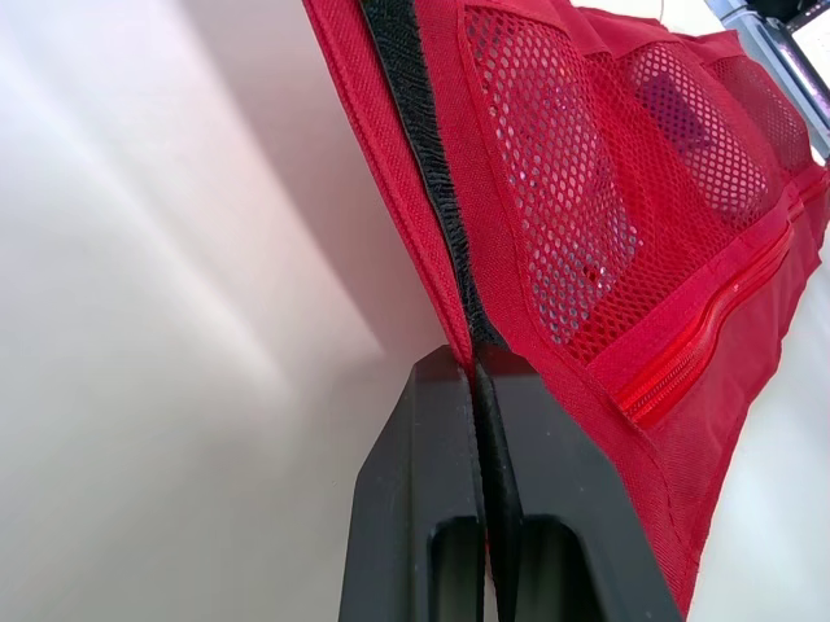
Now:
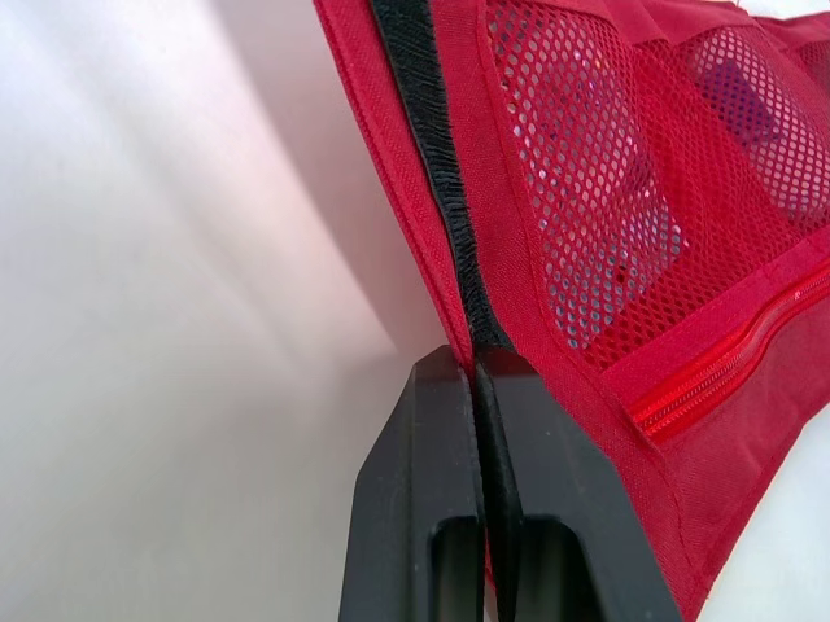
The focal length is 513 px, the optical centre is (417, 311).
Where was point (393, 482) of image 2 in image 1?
on the gripper
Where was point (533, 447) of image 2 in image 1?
on the gripper
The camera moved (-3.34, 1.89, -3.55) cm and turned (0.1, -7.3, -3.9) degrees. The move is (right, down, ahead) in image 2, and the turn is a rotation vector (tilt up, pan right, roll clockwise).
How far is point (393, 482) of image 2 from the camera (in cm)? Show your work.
Same point in image 1: it moves with the camera, so can't triangulate
Estimated depth ≈ 6.2 cm
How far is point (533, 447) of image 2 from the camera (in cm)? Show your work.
Same point in image 1: it moves with the camera, so can't triangulate
Estimated depth ≈ 6.4 cm
